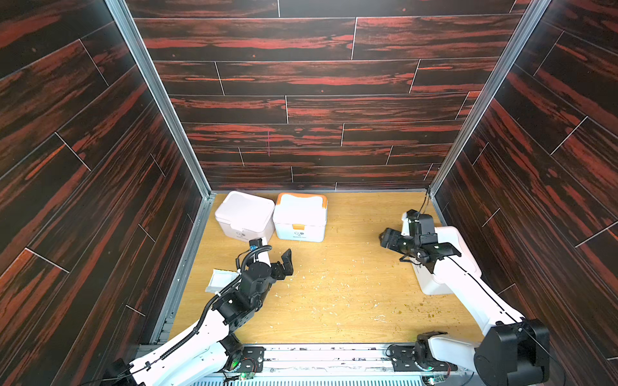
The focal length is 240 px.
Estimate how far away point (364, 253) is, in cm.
100.7
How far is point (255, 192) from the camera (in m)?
1.231
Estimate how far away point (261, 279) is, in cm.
56.7
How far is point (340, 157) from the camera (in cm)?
109.7
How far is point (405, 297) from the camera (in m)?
0.887
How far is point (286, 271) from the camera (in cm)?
70.9
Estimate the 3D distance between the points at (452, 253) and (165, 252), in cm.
97.7
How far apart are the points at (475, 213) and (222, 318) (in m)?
0.989
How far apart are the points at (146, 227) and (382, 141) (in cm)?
97.0
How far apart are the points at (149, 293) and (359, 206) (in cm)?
93.0
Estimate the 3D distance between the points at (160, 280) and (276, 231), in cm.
47.2
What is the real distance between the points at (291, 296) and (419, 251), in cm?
49.6
